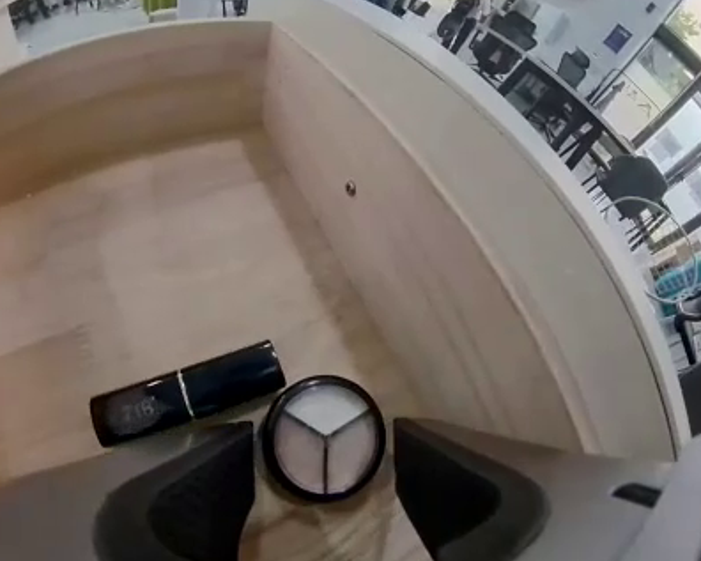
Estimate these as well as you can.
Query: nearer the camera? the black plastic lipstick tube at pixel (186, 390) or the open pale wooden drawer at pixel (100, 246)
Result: black plastic lipstick tube
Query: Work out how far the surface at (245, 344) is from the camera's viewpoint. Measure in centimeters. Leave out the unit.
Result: 10.8
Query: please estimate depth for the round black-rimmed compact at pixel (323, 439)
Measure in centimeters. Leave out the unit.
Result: 9.2
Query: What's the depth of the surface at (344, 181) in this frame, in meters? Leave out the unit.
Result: 0.117
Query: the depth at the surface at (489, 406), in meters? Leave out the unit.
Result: 0.087
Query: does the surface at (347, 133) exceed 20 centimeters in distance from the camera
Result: no
